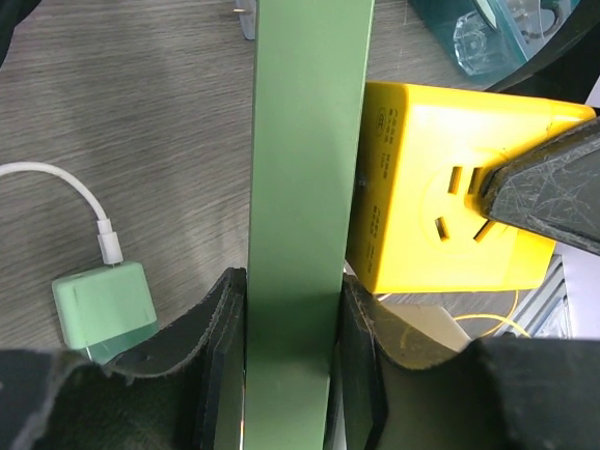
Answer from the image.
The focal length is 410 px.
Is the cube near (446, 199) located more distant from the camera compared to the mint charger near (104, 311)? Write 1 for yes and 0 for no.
0
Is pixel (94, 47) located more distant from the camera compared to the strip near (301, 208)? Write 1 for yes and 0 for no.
1
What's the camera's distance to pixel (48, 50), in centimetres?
Roughly 20 cm from the viewpoint.
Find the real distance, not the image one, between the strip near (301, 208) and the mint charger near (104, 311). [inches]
approx 5 in
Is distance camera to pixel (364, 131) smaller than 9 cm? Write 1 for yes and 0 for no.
0
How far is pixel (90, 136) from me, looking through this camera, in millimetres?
Depth: 215 mm.
